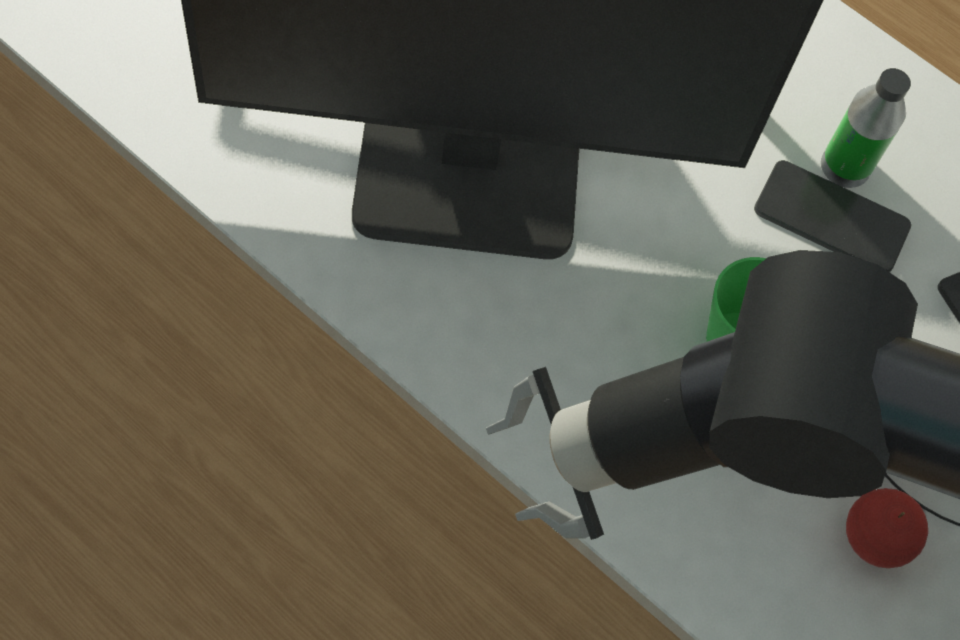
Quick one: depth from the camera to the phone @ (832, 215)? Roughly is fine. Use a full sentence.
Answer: Along the camera's viewing axis, the phone @ (832, 215) is 5 ft out.
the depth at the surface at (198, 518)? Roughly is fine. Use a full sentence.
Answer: From where the picture was taken, the surface at (198, 518) is about 7 ft away.
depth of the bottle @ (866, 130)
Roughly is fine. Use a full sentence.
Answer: The distance between the lens and the bottle @ (866, 130) is 5 ft.
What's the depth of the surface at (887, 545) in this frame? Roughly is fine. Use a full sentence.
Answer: The estimated depth of the surface at (887, 545) from the camera is 4 ft.
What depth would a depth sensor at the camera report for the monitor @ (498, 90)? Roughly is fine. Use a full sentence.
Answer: From where the picture was taken, the monitor @ (498, 90) is about 4 ft away.
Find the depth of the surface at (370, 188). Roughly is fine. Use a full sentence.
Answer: Along the camera's viewing axis, the surface at (370, 188) is 5 ft out.
